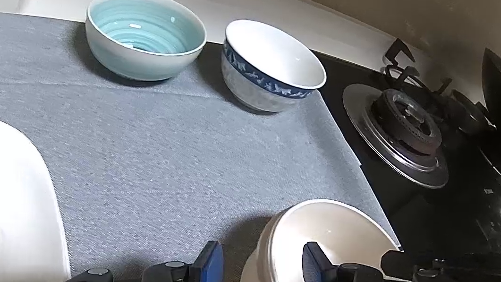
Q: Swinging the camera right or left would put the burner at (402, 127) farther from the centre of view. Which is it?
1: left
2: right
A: 1
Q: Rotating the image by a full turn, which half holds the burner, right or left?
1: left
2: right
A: 2
